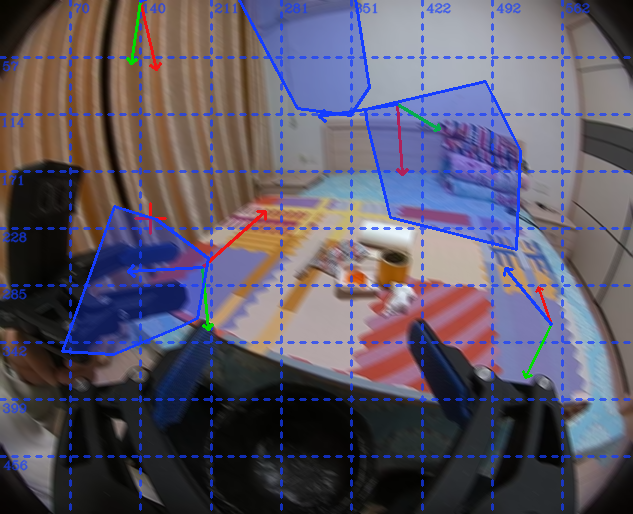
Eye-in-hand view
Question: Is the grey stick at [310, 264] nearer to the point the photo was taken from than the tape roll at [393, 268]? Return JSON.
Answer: {"estimate": false}

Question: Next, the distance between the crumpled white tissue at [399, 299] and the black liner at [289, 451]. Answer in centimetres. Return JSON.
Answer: {"estimate_cm": 36.8}

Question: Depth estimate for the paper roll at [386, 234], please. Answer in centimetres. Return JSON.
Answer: {"estimate_cm": 43.0}

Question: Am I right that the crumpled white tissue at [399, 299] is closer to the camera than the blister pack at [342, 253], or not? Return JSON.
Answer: {"estimate": true}

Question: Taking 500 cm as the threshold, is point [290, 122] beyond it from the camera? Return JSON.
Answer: {"estimate": false}

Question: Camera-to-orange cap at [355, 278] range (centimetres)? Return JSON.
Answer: {"estimate_cm": 36.9}

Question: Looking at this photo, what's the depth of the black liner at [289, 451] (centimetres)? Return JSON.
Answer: {"estimate_cm": 36.4}

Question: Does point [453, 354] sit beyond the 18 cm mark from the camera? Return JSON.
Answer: {"estimate": false}

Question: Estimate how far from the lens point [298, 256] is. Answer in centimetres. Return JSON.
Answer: {"estimate_cm": 44.9}

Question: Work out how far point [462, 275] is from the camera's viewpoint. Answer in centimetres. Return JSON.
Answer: {"estimate_cm": 35.1}

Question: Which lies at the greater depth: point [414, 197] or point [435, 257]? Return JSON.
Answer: {"estimate": "point [414, 197]"}

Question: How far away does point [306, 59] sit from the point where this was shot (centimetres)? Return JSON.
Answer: {"estimate_cm": 170.2}

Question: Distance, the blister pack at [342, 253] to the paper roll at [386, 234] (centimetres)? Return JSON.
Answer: {"estimate_cm": 9.1}

